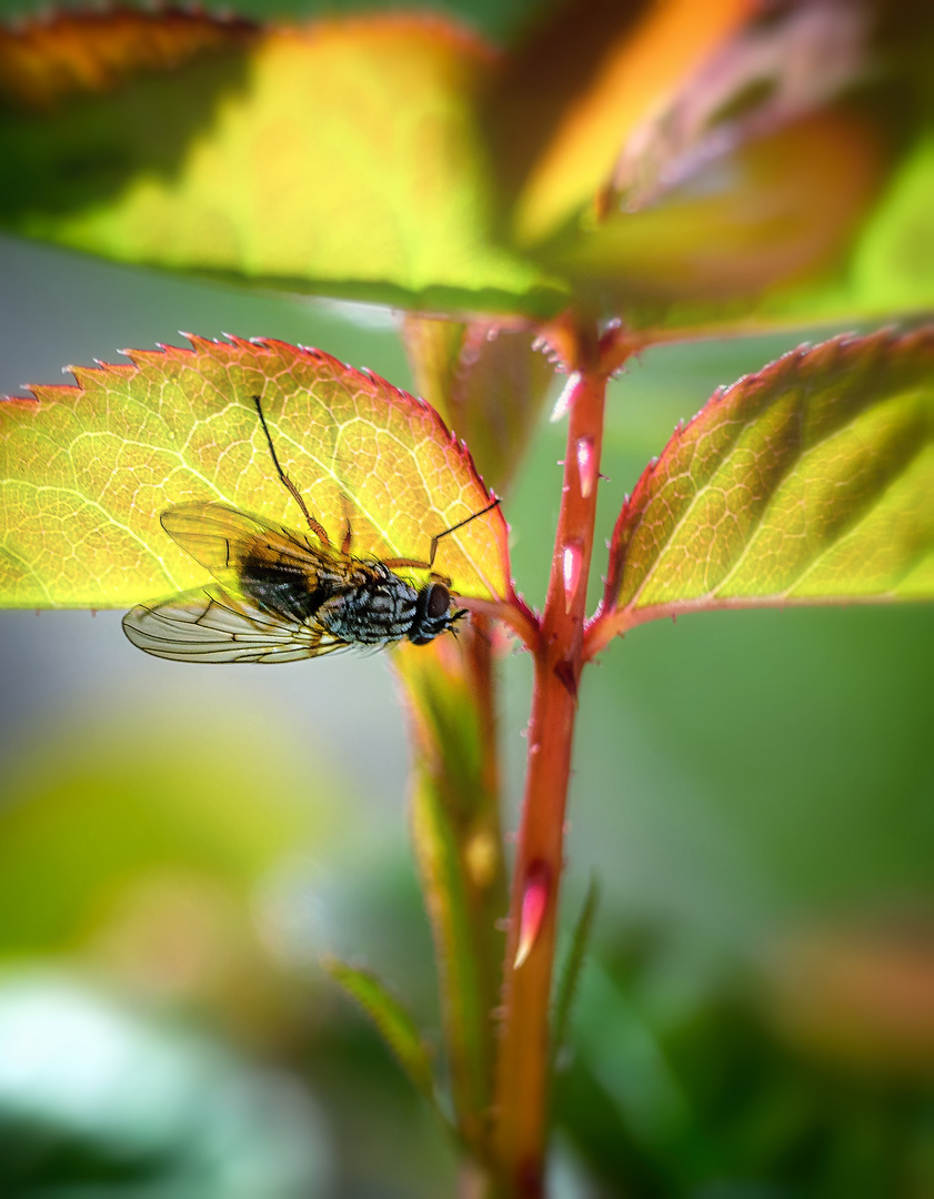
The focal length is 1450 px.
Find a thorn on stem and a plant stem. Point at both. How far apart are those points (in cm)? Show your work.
Thorn on stem: pixel (532, 909), depth ~ 3.5 cm
Plant stem: pixel (548, 805), depth ~ 3.6 cm
Offset in the image plane ~ 0.2 cm
Depth offset = 3.6 - 3.5 = 0.1 cm
Straight-line distance = sqrt(offset in the image plane**2 + depth offset**2) = sqrt(0.2**2 + 0.1**2) = 0.2 cm
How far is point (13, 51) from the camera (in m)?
0.03
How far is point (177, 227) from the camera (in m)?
0.03
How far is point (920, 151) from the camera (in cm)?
3.4
